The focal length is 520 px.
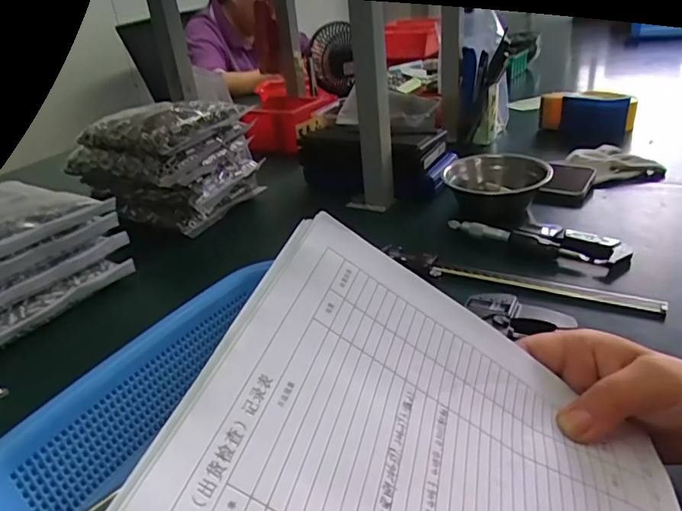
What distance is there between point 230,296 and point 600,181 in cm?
49.9

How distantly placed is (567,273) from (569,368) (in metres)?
0.253

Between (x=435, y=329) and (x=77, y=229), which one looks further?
(x=77, y=229)

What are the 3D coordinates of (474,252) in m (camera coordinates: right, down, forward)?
(0.145, -0.004, 0.568)

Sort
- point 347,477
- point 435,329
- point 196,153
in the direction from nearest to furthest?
point 347,477
point 435,329
point 196,153

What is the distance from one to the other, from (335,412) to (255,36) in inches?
32.96

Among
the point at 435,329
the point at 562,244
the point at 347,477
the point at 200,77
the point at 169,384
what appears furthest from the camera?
the point at 200,77

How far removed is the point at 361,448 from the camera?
19.5 cm

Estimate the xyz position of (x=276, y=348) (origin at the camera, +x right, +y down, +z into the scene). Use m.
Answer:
(-0.025, 0.036, 0.204)

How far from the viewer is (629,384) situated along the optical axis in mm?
253

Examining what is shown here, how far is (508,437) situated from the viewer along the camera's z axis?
0.775ft

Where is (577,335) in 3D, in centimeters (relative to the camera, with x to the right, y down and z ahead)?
(12.6, 4.3, 28.0)

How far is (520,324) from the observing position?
0.436 metres

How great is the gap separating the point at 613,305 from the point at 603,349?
20.3 cm

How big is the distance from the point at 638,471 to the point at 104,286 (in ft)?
1.678

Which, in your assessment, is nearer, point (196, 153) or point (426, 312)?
point (426, 312)

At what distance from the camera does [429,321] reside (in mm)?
258

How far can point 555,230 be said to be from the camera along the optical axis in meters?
0.541

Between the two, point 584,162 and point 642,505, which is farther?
point 584,162

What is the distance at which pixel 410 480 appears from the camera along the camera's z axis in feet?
0.638

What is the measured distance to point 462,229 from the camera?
1.898 feet

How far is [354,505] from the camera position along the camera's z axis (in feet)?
0.581

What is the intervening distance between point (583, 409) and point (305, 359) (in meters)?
0.143
